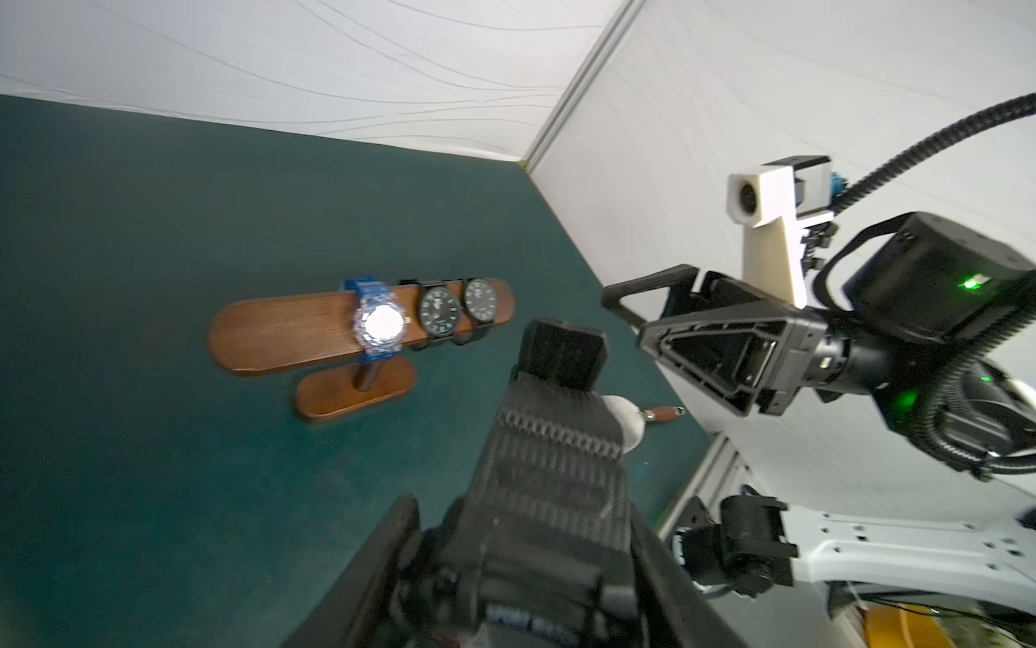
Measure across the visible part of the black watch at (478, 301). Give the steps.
Actual size ≈ 5.6 cm
Opposite edges: (472, 341), (483, 278)
Size in the image = √((483 − 472)² + (341 − 278)²) = 64 px
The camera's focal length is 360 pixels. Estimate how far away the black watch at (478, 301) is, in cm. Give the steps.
Distance from the camera = focal length × actual size ÷ size in the image = 360 × 5.6 ÷ 64 = 31.5 cm
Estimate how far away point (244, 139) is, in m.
0.48
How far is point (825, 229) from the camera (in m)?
0.22
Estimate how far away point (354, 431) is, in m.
0.37
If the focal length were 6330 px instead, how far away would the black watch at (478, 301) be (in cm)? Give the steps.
Distance from the camera = focal length × actual size ÷ size in the image = 6330 × 5.6 ÷ 64 = 553.9 cm
